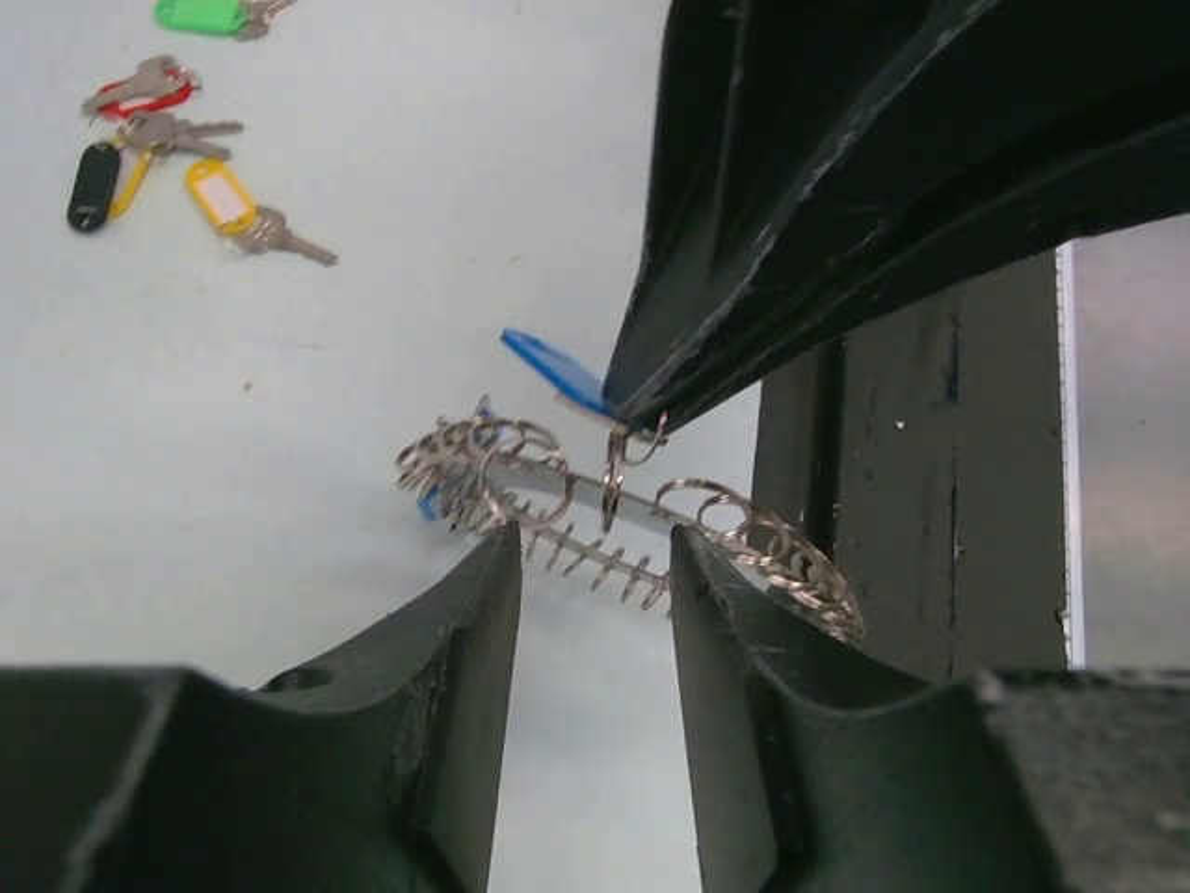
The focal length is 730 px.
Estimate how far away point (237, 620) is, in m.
0.316
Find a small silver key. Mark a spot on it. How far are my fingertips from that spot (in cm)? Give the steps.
Where the fingertips would meet: pixel (592, 538), depth ≈ 14.9 cm
Small silver key: pixel (151, 82), depth ≈ 37.9 cm
Forward = object depth − fingertip depth = 37.9 − 14.9 = 23.0 cm
Right of the fingertips ≈ -23.5 cm
Down from the fingertips ≈ -21.2 cm
Distance = √(forward² + right² + down²) = √(23.0² + (-23.5)² + (-21.2)²) = 39.1 cm
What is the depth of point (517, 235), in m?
0.380
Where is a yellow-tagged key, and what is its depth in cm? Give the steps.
Position in the image: (229, 209)
Edge pixels: (202, 209), (239, 184)
Size in pixels = √((239 − 202)² + (209 − 184)²) = 45 px
Actual size ≈ 2.2 cm
Depth = focal length × actual size / size in pixels = 730 × 2.2 / 45 = 35.7 cm
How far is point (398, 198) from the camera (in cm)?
37.9
